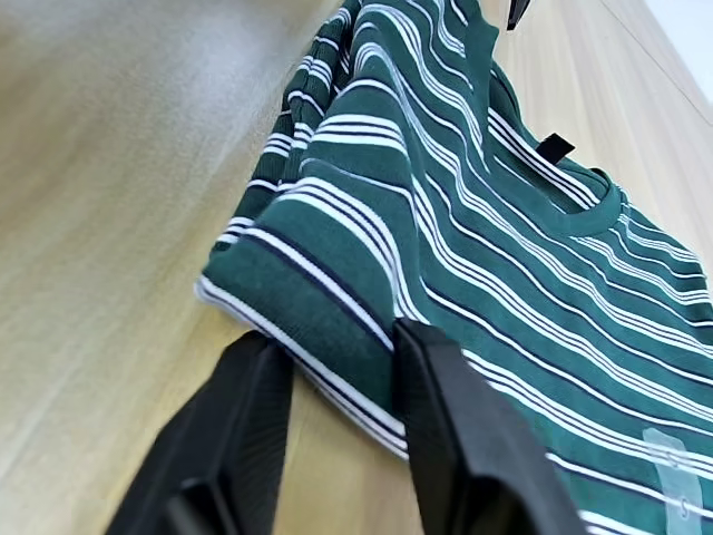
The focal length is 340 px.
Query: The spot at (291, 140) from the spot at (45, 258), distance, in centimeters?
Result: Approximately 8.4 cm.
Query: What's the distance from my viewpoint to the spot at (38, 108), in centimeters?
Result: Maybe 10.2 cm.
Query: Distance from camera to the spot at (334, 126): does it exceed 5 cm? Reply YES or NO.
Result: YES
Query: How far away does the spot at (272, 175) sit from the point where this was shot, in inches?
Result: It's 4.7 in away.
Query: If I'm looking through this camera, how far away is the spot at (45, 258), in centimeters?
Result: Its depth is about 9.1 cm.
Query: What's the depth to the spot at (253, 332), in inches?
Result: 3.1 in, roughly.
